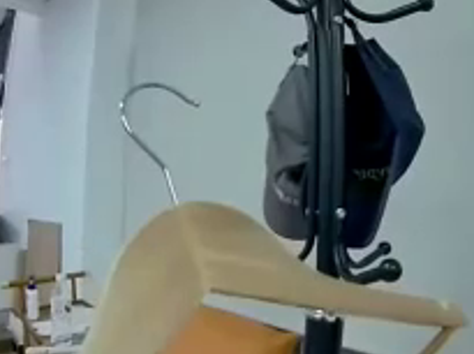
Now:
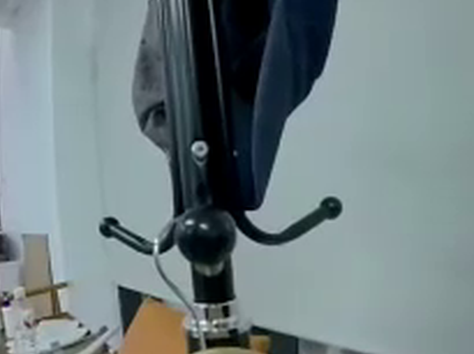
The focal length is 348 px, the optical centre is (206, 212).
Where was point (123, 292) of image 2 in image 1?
hidden
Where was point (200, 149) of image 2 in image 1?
[341, 213]
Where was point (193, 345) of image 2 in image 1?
[313, 326]
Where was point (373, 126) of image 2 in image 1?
hidden
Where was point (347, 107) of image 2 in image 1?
hidden
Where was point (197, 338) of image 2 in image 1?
[317, 322]
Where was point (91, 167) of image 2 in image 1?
[117, 167]
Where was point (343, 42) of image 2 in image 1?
hidden
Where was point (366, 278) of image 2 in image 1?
hidden
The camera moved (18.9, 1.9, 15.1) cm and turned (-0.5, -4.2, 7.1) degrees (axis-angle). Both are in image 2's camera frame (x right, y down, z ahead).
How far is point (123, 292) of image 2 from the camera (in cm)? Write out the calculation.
In image 1: hidden, so can't triangulate
Estimated depth ≈ 161.1 cm
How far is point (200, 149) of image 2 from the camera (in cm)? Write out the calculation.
In image 1: (341, 213)
Lens distortion: small
Without the rotation = (341, 213) rotated by (0.5, 4.2, -7.1) degrees = (370, 191)
Disparity in x = 370 - 200 = 170 px
Pixels from centre = 370 - 206 = 164 px
Depth = (focal length × move right - pixels from centre × move ahead) / disparity = (348 × 18.9 - 164 × 15.1) / 170 = (6577.2 - 2476.4) / 170 = 4100.8 / 170 = 24.1 cm
